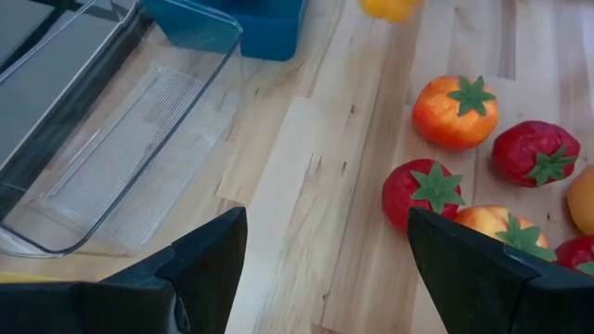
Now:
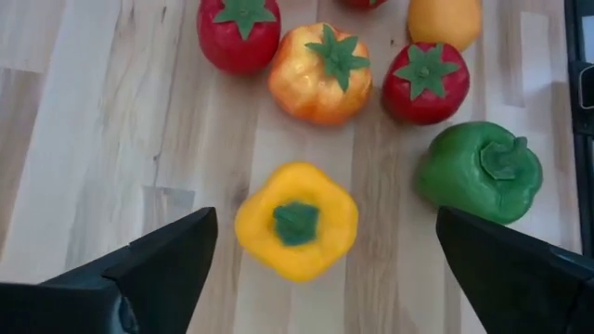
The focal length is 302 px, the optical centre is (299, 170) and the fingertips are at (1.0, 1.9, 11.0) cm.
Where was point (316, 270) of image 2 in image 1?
out of view
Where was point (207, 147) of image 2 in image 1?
[371, 296]
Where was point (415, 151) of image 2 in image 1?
out of view
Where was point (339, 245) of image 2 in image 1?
out of view
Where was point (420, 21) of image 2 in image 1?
[589, 209]
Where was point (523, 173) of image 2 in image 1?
out of view
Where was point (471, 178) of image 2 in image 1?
out of view
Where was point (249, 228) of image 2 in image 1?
out of view
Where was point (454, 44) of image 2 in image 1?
out of view
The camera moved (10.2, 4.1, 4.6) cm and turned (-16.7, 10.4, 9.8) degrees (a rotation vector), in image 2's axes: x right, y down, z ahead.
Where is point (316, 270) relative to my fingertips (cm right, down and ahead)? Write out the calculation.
Match in image 1: out of view, so can't triangulate
Depth by eye ≈ 18.2 cm
Right of the camera = (x - centre x) · depth / focal length = (316 - 299) · 18.2 / 302 = 1.0 cm
Down from the camera = (y - centre y) · depth / focal length = (270 - 170) · 18.2 / 302 = 6.0 cm
Offset = (right, down, depth) - fingertips = (1.0, 6.0, 18.2) - (1.0, 1.9, 11.0) = (0.0, 4.1, 7.2) cm
Between the fingers? no
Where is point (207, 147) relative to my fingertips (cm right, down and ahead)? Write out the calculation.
Match in image 1: (371, 296)
Lens distortion: small
With the camera's turn undone = (371, 296) rotated by (16.7, -10.4, -9.8) degrees = (323, 192)
Disparity in x = 323 - 207 = 116 px
Pixels from centre = 323 - 299 = 24 px
Depth = (focal length · move right - pixels from centre · move ahead) / disparity = (302 · 10.2 - 24 · 4.6) / 116 = (3080.4 - 110.4) / 116 = 2970 / 116 = 25.6 cm
Right of the camera = (x - centre x) · depth / focal length = (207 - 299) · 25.6 / 302 = -7.8 cm
Down from the camera = (y - centre y) · depth / focal length = (147 - 170) · 25.6 / 302 = -1.9 cm
Offset = (right, down, depth) - fingertips = (-7.8, -1.9, 25.6) - (1.0, 1.9, 11.0) = (-8.8, -3.8, 14.6) cm
Between the fingers? no
